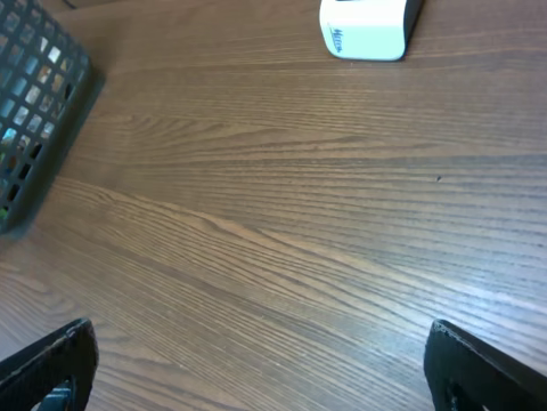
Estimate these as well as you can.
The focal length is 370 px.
**Question:** Does the end effector need a leftward or rightward shift to align with the white scanner? Tell me briefly.
**Answer:** Right for the white scanner.

**Question:** how far forward along the gripper's pointing direction is the white scanner relative to the finger tips
(Unit: inches) Tell me briefly.
**Answer:** Around 13.1 inches forward.

**Question:** Please report the up or down distance, in the wrist camera image, between the gripper's pointing line and the white scanner. (Unit: inches) Tell me briefly.
**Answer:** Estimate: 3.1 inches up.

